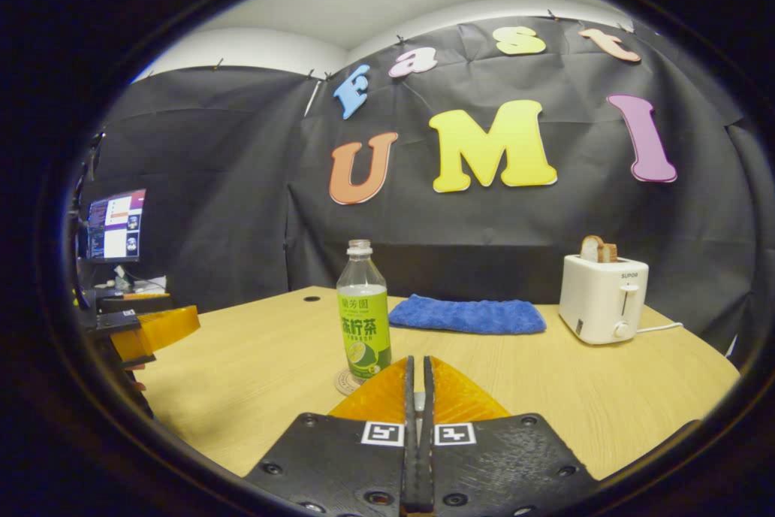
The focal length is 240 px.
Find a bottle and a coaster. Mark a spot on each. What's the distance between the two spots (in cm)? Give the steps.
Bottle: at (363, 321), depth ≈ 24.2 cm
Coaster: at (344, 383), depth ≈ 25.9 cm
Difference across the image ≈ 11.8 cm
Depth difference = 25.9 − 24.2 = 1.7 cm
Total distance = √(difference across the image² + depth difference²) = √(11.8² + 1.7²) = 11.9 cm
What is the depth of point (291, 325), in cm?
46.2
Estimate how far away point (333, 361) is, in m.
0.324
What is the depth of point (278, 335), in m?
0.400
